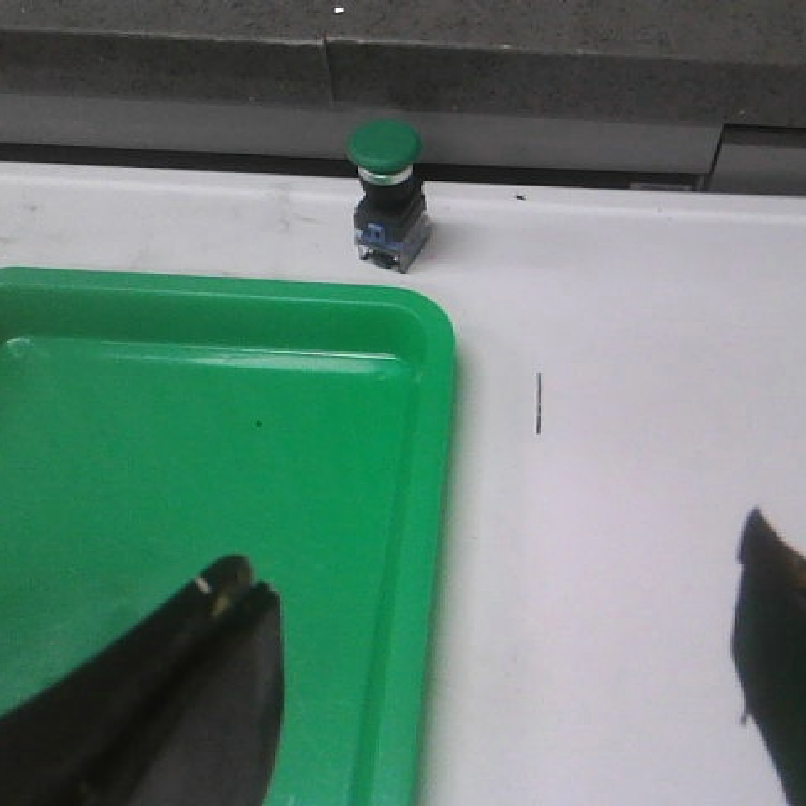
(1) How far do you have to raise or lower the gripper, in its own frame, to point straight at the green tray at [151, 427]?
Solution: 88 millimeters down
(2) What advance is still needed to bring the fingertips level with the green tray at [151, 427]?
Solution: 266 millimeters
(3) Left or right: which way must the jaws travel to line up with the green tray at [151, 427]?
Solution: left
